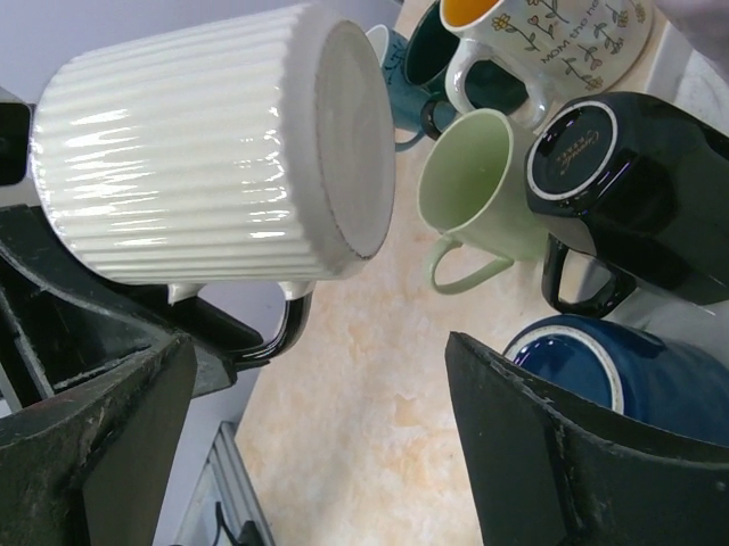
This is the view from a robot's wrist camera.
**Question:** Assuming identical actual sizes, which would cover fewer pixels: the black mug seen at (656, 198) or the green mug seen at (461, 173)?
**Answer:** the green mug

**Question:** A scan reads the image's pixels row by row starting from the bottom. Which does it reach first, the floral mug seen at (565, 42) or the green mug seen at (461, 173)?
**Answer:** the green mug

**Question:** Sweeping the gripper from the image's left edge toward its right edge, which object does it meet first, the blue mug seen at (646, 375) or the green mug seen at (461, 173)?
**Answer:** the green mug

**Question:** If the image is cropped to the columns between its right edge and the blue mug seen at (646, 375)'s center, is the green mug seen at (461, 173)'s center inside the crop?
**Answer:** no

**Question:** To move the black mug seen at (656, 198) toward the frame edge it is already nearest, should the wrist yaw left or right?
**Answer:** left

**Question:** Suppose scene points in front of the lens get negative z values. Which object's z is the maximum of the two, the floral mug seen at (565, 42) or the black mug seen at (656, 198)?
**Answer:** the black mug

